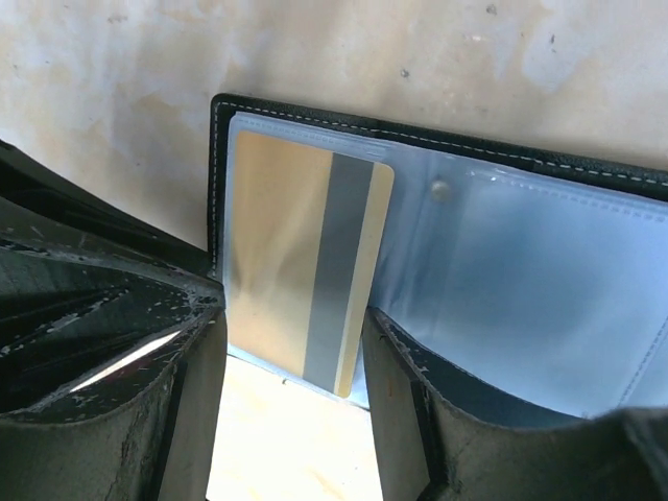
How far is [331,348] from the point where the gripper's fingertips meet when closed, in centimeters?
2.3

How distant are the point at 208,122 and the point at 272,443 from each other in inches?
5.52

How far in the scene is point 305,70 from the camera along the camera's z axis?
0.140 meters

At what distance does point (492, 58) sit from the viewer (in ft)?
0.398

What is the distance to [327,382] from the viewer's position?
0.169 meters

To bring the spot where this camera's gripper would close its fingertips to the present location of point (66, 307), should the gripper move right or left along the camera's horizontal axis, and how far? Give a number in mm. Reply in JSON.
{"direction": "left", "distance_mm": 61}

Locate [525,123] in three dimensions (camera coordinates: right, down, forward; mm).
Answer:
(51, -34, 124)

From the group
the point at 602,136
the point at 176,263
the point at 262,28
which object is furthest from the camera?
the point at 176,263

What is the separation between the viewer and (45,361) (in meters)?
0.126

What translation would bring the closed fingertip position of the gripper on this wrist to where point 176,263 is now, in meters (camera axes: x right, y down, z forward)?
(-0.044, -0.017, 0.014)

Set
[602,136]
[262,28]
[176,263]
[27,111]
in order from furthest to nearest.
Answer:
[27,111] → [176,263] → [262,28] → [602,136]

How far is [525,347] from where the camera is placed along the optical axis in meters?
0.138

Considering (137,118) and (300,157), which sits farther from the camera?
(137,118)

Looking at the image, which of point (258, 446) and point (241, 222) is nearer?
point (241, 222)

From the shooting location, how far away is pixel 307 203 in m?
0.148

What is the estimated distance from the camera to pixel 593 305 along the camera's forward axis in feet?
0.419

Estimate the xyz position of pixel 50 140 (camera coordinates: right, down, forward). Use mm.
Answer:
(-123, -48, 188)

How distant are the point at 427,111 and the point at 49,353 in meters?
0.130

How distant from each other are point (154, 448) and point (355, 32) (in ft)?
0.386

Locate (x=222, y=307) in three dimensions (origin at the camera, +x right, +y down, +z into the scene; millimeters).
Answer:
(-37, 19, 147)

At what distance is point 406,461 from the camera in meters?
0.087

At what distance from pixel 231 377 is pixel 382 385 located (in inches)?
4.10

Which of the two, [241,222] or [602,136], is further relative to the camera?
[241,222]

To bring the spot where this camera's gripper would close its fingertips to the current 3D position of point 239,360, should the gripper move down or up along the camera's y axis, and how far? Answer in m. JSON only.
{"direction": "down", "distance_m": 0.026}

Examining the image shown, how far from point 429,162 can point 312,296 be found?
0.060 m

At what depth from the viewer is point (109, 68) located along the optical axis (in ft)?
0.541

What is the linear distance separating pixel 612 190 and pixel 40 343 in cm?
16.0
